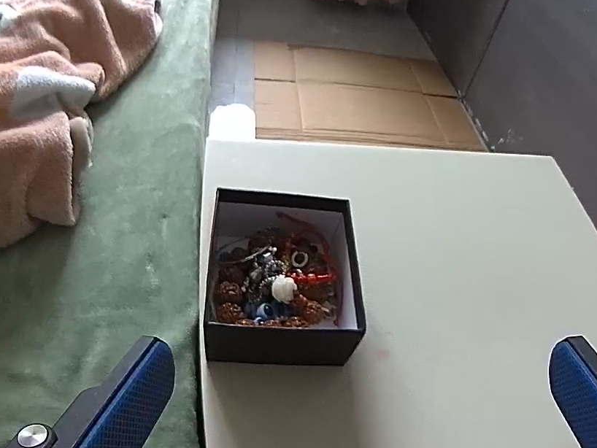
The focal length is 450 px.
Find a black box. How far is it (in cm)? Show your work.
Position in the image: (239, 212)
Edges: (208, 273), (360, 285)
Span in pixels = √((360 - 208)² + (285 - 273)²) = 152 px
Physical span ≈ 10.8 cm
Distance from the camera = focal length · physical span / span in pixels = 450 · 10.8 / 152 = 32.0 cm
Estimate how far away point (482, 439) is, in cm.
29.7
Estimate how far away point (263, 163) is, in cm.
43.3
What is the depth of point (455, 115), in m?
1.387
